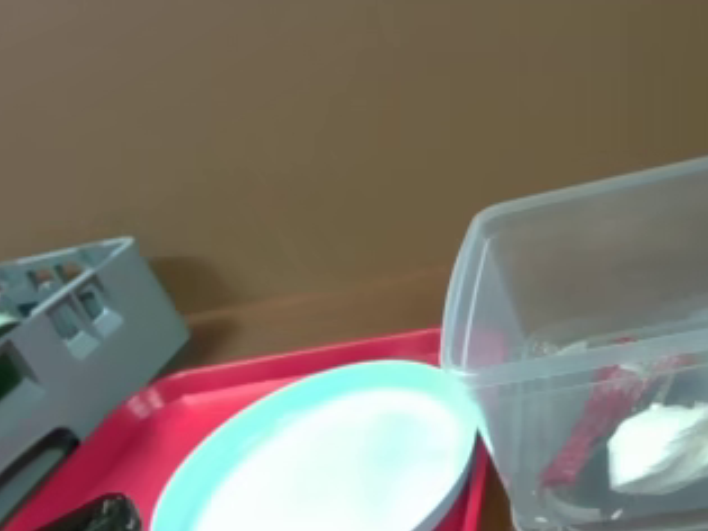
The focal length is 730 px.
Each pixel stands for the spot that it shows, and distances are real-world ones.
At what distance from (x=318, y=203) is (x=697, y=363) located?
43.5 centimetres

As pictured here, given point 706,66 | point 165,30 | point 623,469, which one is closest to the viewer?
point 623,469

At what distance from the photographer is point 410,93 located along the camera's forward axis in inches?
23.05

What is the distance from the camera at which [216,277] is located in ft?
2.35

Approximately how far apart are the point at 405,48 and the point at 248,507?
0.35 m

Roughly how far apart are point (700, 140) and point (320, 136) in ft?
1.01

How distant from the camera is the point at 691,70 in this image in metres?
0.52

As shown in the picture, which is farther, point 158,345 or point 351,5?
point 158,345

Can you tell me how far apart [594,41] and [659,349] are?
34.3cm

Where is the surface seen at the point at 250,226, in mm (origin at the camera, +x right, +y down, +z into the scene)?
(-88, -35, 680)

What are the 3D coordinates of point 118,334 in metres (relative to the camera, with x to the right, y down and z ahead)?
(-0.181, 0.054, 0.617)

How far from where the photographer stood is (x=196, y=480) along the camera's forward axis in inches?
17.69

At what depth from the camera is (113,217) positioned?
2.353ft

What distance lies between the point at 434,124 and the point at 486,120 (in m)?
0.04

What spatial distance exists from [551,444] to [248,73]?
42.6 cm

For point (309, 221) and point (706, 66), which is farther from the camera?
point (309, 221)

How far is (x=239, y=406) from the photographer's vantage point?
21.18 inches

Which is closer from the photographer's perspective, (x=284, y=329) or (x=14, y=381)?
(x=14, y=381)

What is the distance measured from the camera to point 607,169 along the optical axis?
22.26 inches

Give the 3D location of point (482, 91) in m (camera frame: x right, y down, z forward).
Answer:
(0.102, -0.138, 0.568)

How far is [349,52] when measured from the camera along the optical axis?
585mm

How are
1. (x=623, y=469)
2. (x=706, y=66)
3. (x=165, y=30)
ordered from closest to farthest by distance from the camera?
(x=623, y=469)
(x=706, y=66)
(x=165, y=30)

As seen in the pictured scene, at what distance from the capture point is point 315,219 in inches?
25.97
